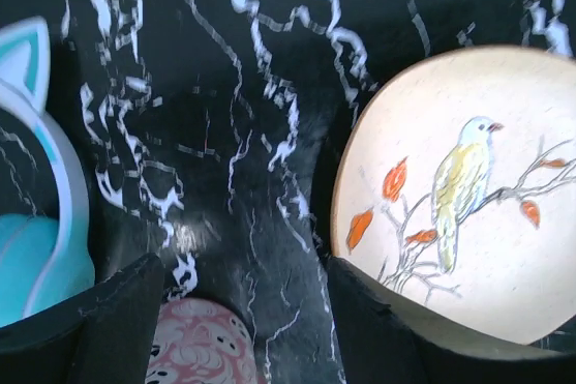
Were the teal cat-ear headphones at (3, 258) moved across to the gripper's other side, would it appear right of the gripper in the image?
yes
After rotating the photo 90 degrees counterclockwise, is the teal cat-ear headphones at (3, 258) higher or lower than the pink mug at (196, 373)?
lower
If you swept your eyes down from the top edge of the picture, which of the teal cat-ear headphones at (3, 258) or the pink mug at (196, 373) would you come to first?
the teal cat-ear headphones
To set a sponge in the same half of the image as the part of the tan floral plate at (467, 207), should the robot put it in the right or left half?
right
